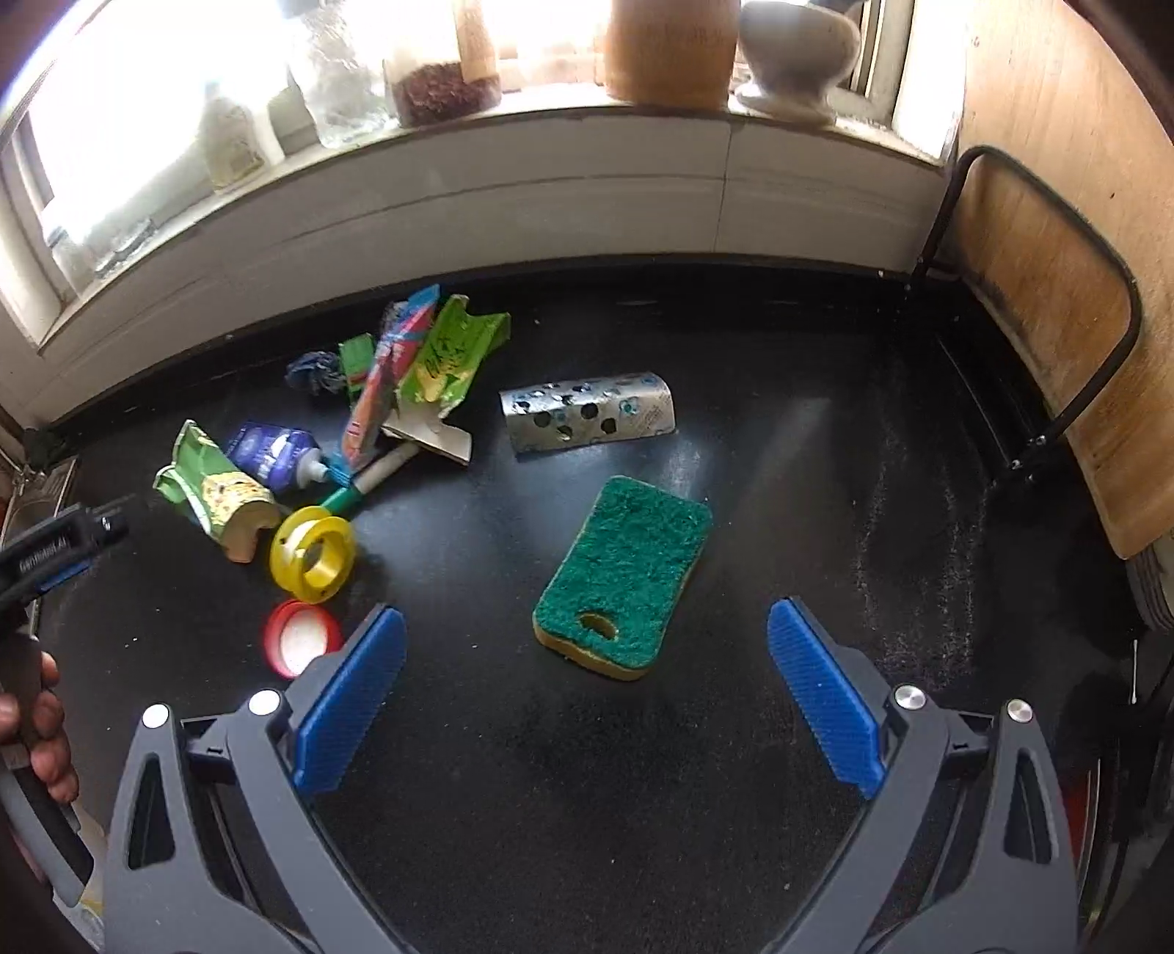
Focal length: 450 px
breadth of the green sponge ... 6.1 cm
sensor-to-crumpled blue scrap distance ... 30.6 cm
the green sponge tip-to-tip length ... 10.3 cm
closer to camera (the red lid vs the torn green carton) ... the red lid
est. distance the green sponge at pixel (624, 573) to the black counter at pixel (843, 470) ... 18.0 cm
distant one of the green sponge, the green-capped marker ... the green-capped marker
